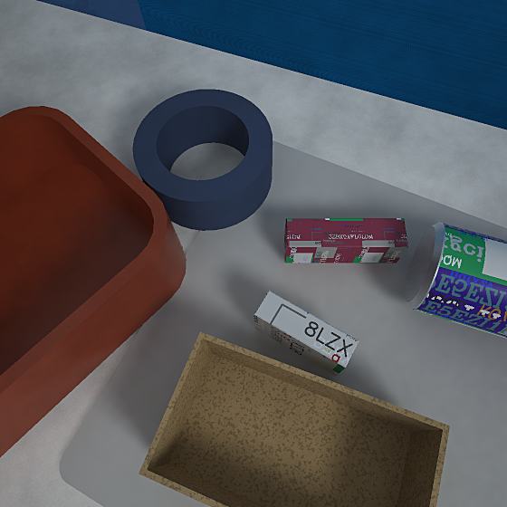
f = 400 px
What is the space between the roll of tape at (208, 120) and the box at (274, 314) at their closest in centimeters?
7.9 centimetres
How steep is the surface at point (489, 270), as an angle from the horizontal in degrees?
12°
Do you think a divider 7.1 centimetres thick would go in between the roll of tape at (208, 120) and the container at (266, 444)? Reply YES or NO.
YES
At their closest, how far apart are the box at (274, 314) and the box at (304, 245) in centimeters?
4.0 centimetres
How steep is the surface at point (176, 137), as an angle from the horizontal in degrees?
90°
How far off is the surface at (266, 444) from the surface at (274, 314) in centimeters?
9.0 centimetres
